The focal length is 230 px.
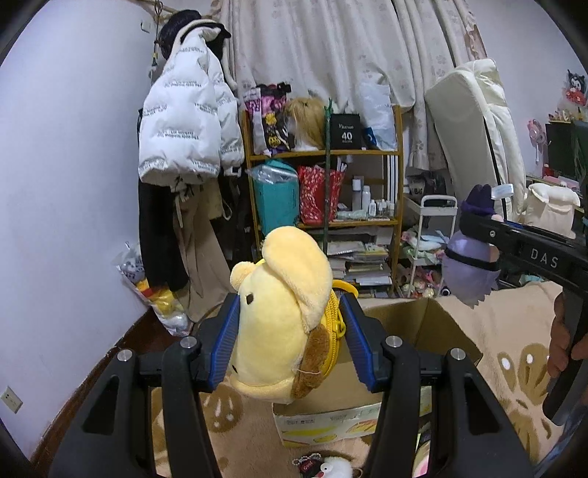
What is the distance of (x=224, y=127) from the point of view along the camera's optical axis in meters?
0.739

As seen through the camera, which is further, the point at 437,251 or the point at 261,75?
the point at 261,75

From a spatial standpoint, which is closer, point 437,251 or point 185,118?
point 185,118

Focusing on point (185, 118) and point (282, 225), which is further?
point (282, 225)

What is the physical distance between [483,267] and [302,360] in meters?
0.156

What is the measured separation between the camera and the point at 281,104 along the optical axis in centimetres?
85.6

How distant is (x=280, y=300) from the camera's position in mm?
102

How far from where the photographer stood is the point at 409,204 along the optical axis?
93.5 cm

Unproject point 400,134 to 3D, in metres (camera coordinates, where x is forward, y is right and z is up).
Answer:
(0.843, 0.484, 0.464)

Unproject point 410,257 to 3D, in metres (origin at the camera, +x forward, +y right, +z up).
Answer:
(0.913, 0.535, -0.080)

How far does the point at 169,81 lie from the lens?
55.2cm

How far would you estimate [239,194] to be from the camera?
1126 mm

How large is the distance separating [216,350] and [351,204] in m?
1.154

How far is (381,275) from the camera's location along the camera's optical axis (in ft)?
3.624

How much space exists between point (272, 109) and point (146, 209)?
65.0cm

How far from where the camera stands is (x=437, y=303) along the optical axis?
276mm

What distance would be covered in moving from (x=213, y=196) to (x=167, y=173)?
0.371m
